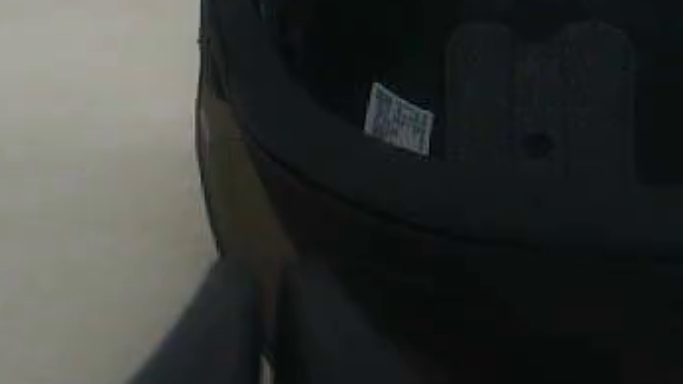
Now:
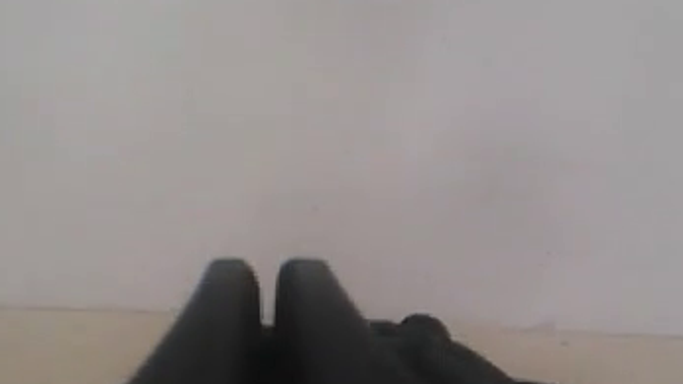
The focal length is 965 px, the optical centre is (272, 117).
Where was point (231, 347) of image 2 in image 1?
on the gripper
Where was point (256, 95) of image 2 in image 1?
out of view
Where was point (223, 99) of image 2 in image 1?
out of view
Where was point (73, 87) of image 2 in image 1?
out of view
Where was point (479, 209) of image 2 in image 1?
out of view
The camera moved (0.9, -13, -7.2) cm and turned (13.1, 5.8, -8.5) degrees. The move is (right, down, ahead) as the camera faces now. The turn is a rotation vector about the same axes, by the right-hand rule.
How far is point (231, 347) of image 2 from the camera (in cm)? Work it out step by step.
In image 1: it moves with the camera, so can't triangulate
Estimated depth ~ 9.1 cm
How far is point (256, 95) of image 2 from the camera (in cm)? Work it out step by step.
In image 1: out of view, so can't triangulate
Estimated depth ~ 67.1 cm
